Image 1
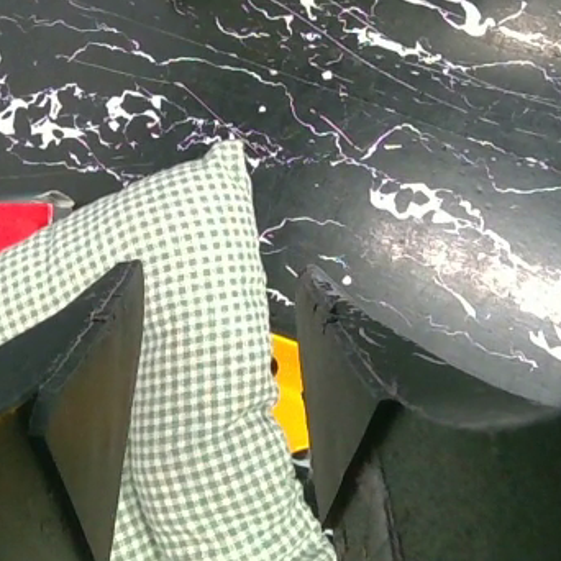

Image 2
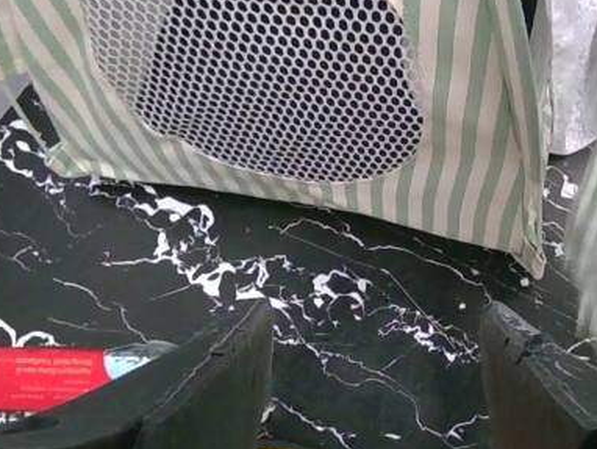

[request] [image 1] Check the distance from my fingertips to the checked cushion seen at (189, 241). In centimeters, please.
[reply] 17.4
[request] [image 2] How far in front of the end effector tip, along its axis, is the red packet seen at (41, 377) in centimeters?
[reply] 10.0
